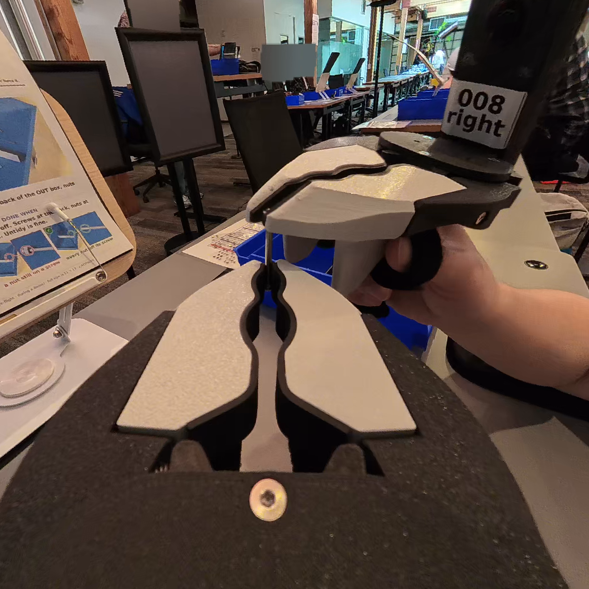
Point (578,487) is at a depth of 0.303 m.
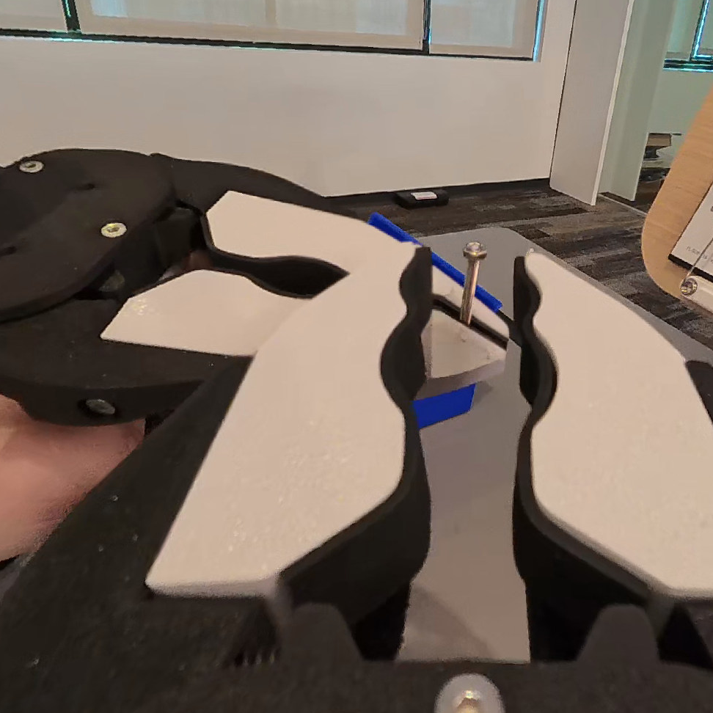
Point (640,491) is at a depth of 0.069 m.
